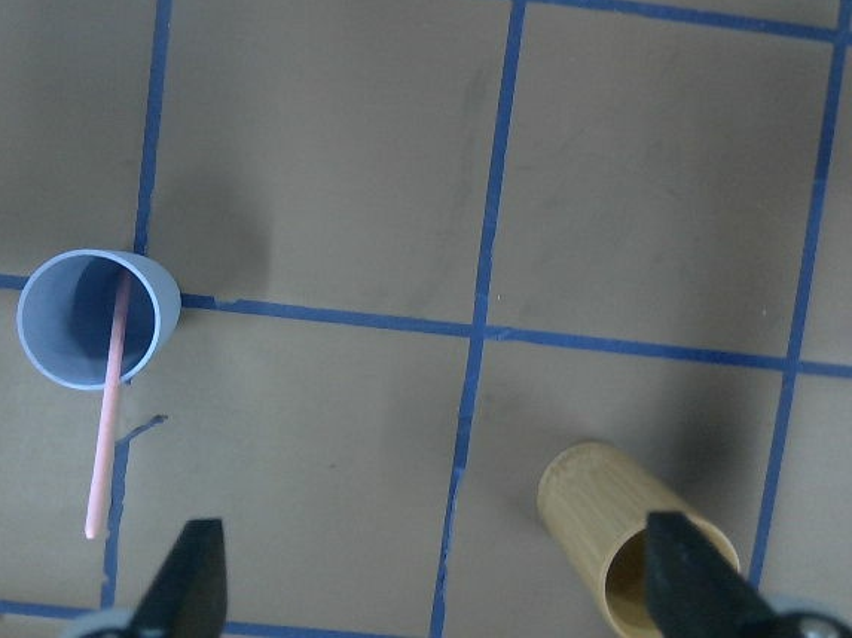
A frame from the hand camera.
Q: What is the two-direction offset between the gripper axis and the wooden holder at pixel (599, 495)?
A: right 12.5 cm; down 10.6 cm
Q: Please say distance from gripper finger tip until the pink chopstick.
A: 28.9 cm
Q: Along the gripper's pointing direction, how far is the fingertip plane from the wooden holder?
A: 26.2 cm
